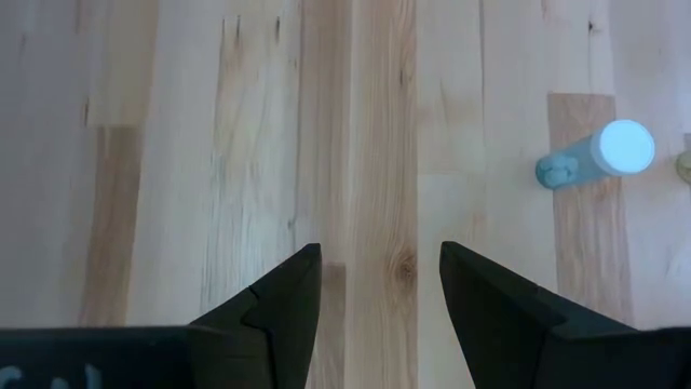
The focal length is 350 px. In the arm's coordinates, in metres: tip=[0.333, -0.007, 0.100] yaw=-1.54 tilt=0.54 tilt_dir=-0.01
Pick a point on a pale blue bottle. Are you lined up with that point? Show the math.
Pale blue bottle: pixel (615, 152)
Spot straight below the gripper: (362, 262)
Error right in the image: about 0.118 m
Error up in the image: about 0.049 m
Image right, in the arm's axes = (cos(yaw), sin(yaw)) = (cos(-1.54), sin(-1.54)) = (0.031, -1.000)
Image up, in the arm's axes = (-sin(yaw), cos(yaw)) = (1.000, 0.031)
Move = error right * image right + error up * image up = 0.118 * (0.031, -1.000) + 0.049 * (1.000, 0.031) = (0.053, -0.116) m
Goal = tip + move = (0.333, -0.007) + (0.053, -0.116) = (0.386, -0.123) m
Length of the move = sqrt(0.053^2 + (-0.116)^2) = 0.128 m
Lined up (within 0.02 m)? 0.128 >= 0.02, so no
